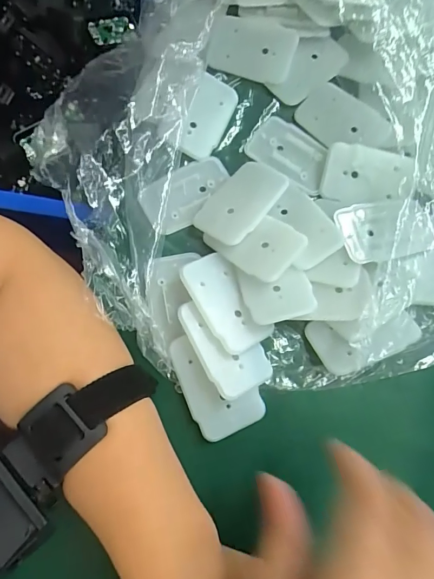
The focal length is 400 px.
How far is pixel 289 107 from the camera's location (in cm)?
30.8

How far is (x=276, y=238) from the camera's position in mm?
268

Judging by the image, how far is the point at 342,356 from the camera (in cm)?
25.7

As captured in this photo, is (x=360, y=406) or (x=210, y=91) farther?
(x=210, y=91)

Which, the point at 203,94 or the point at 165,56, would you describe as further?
the point at 203,94

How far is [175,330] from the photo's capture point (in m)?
0.27

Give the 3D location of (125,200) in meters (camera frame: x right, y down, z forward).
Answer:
(-0.061, -0.059, 0.266)

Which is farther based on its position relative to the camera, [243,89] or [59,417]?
[243,89]

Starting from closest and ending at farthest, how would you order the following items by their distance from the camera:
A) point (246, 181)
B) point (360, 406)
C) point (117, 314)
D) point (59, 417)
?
point (59, 417), point (117, 314), point (360, 406), point (246, 181)

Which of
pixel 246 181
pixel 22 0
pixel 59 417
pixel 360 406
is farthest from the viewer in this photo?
pixel 22 0

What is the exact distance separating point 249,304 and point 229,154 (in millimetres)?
119

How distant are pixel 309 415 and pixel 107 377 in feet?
0.42

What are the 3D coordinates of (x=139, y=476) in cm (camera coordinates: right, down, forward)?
(-4.0, 9.6, 20.3)

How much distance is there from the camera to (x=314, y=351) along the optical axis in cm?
26.7

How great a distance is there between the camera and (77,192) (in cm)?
25.2

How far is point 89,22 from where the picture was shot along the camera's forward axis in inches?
17.87

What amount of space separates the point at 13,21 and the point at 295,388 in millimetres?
510

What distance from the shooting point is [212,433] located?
0.817 feet

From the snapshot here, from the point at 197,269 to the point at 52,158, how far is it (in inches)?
4.54

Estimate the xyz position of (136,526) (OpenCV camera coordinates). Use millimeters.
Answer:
(-40, 118, 197)

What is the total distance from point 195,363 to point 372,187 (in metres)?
0.18

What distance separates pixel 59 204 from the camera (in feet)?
1.32

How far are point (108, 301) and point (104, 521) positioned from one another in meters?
0.11
